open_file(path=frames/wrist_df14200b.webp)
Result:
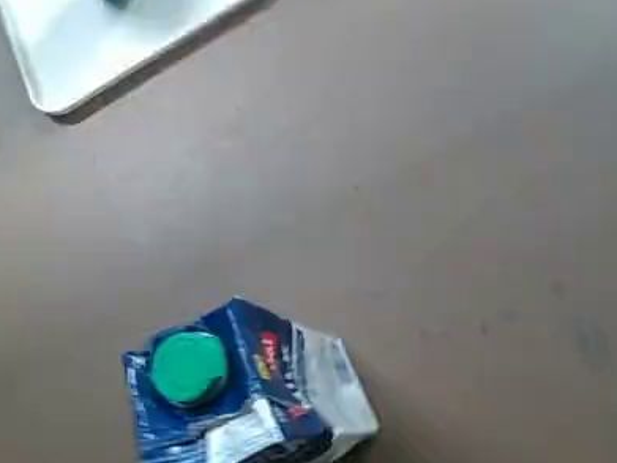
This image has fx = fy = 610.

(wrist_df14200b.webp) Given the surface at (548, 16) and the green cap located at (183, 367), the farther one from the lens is the surface at (548, 16).
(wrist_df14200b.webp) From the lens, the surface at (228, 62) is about 545 mm away.
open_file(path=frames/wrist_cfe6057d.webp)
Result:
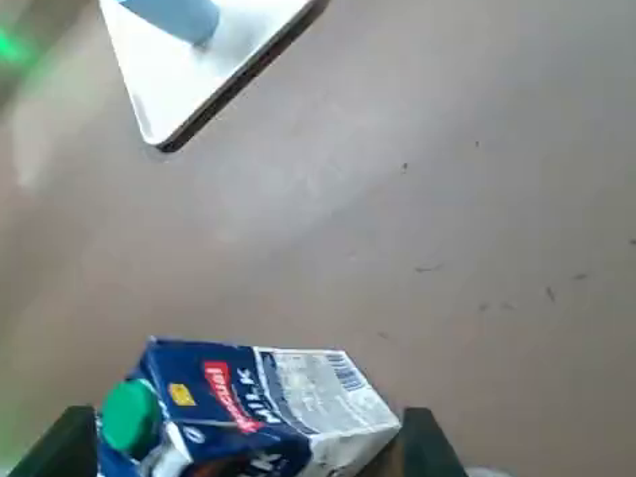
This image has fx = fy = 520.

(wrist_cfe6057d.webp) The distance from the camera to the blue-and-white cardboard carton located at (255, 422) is 258 mm.
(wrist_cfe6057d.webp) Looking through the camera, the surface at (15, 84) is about 849 mm away.
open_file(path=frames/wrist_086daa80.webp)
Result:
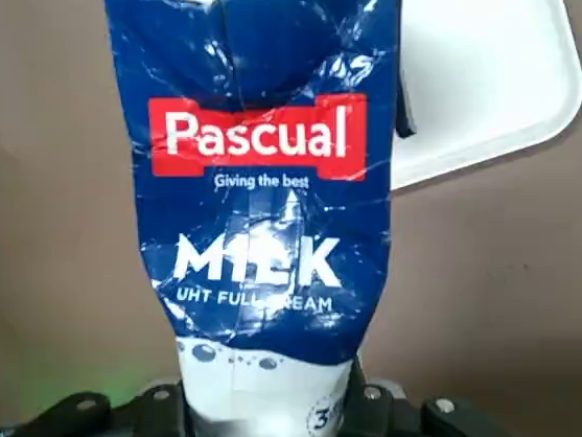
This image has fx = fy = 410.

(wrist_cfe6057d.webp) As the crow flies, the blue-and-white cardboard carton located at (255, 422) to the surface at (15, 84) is 844 mm.
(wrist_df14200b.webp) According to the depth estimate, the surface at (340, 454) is 385 mm from the camera.
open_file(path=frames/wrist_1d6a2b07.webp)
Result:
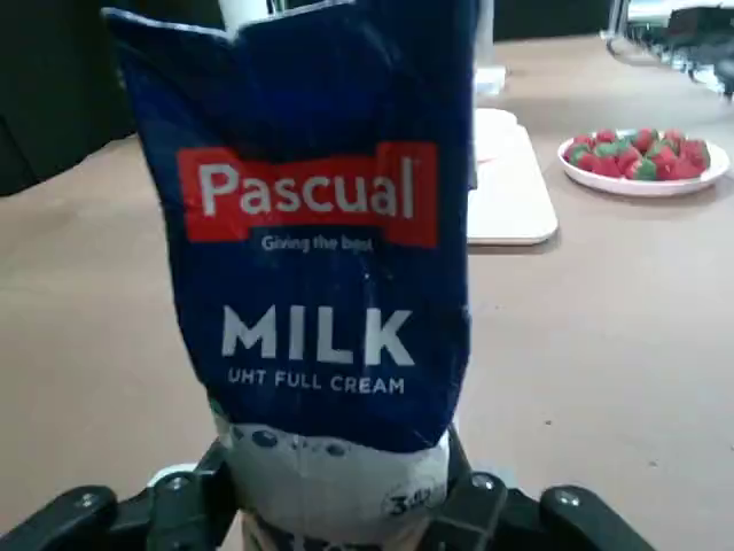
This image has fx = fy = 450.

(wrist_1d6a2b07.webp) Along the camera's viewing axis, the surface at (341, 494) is 90 mm out.
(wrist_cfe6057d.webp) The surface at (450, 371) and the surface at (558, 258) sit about 102 mm from each other.
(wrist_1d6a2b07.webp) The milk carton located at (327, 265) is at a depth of 82 mm.
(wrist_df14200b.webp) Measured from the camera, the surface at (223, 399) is 261 mm away.
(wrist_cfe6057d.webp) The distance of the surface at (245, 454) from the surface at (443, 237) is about 217 mm.
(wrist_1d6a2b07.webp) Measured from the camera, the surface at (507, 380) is 303 mm away.
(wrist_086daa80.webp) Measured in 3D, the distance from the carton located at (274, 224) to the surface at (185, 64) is 37 mm.
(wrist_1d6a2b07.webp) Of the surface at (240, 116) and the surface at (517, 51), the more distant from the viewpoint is the surface at (517, 51).
